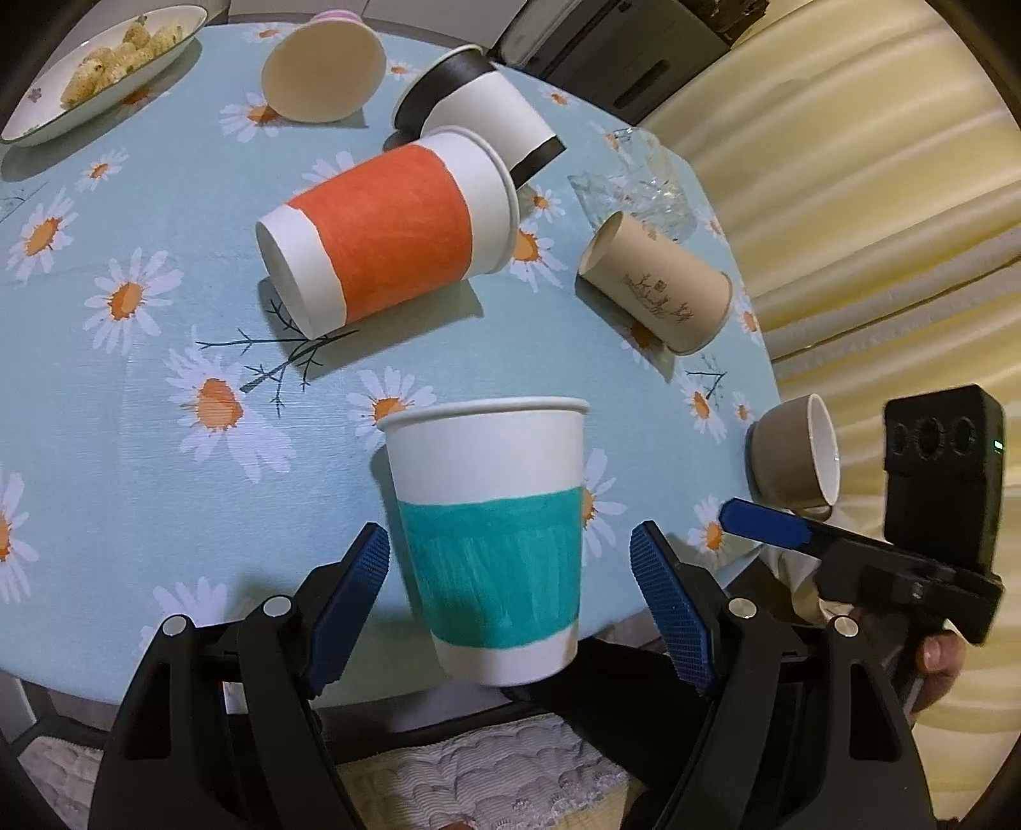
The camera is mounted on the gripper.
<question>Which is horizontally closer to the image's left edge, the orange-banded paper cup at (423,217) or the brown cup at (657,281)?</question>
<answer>the orange-banded paper cup</answer>
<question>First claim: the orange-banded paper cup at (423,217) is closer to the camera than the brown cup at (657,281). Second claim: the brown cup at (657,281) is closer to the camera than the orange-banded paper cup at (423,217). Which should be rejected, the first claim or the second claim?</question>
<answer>the second claim</answer>
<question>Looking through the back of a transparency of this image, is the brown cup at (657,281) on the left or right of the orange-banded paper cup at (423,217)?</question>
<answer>left</answer>
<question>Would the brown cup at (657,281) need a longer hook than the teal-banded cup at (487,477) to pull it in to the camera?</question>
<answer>yes</answer>
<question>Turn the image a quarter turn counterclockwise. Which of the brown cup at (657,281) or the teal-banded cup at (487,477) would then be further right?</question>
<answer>the teal-banded cup</answer>
